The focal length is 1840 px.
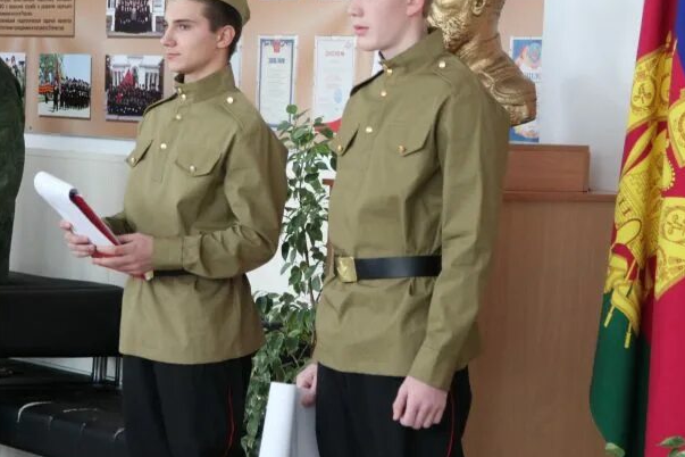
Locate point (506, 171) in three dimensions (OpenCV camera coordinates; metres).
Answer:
(0.34, -0.12, 3.89)

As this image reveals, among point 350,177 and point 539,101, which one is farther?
point 539,101

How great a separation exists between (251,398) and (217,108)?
3.41 feet

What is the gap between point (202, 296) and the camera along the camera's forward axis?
434cm

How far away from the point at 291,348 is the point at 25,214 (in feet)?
7.72

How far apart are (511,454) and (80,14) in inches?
125

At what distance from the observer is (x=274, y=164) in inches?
174

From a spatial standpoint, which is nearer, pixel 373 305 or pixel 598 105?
pixel 373 305

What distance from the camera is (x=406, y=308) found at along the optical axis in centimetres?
373

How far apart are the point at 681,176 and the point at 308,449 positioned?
99 cm

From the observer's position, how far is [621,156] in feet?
14.5

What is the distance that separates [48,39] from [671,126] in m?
3.56

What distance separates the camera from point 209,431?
436 cm

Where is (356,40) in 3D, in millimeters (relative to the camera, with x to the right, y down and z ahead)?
(42, -580, 5693)

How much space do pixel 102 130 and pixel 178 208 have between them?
243cm

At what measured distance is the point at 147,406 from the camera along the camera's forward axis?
14.5ft

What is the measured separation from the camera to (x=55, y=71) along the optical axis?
6899mm

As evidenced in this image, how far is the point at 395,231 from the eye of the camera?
376cm

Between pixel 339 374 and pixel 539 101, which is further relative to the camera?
pixel 539 101

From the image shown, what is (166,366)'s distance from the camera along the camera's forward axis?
14.3ft

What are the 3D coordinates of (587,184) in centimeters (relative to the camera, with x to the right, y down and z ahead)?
(56, -10, 425)
